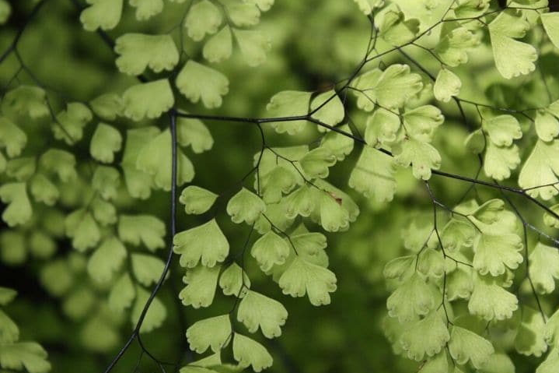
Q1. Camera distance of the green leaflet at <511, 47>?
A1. 9.5 in

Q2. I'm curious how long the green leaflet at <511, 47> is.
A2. 0.6 in

